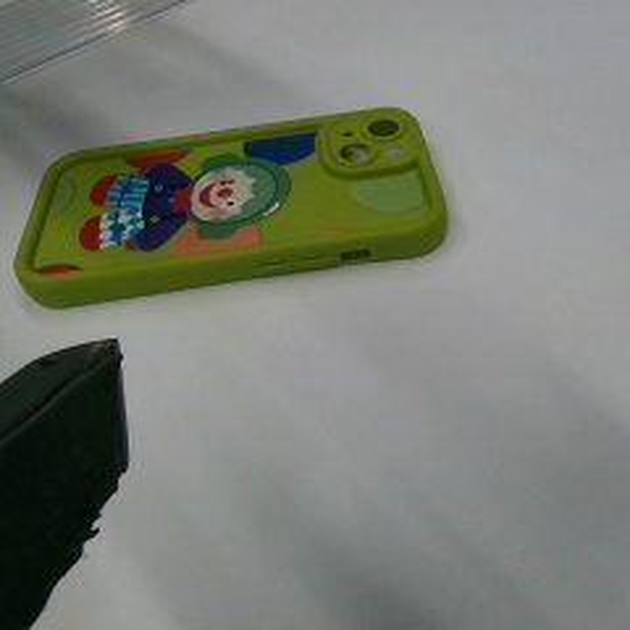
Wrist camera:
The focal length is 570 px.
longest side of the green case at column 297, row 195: 0.151 m
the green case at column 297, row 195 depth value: 0.209 m
